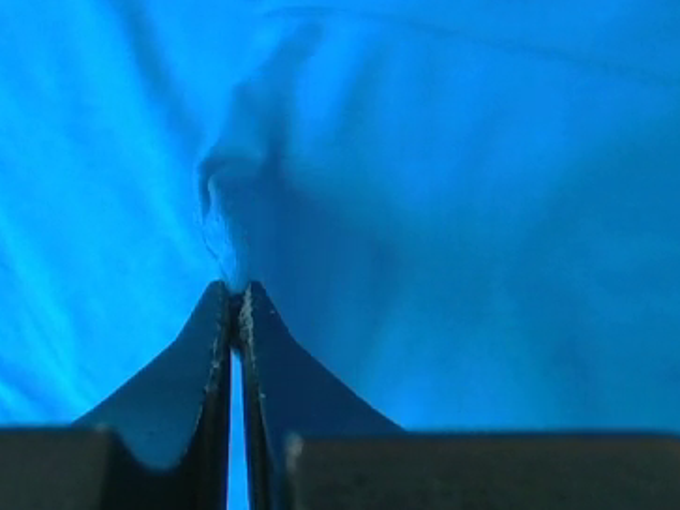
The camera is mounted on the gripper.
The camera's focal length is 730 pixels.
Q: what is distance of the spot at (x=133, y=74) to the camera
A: About 180 mm.
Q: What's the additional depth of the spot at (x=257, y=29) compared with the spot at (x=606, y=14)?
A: About 23 mm.
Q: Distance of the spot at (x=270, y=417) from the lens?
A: About 83 mm.
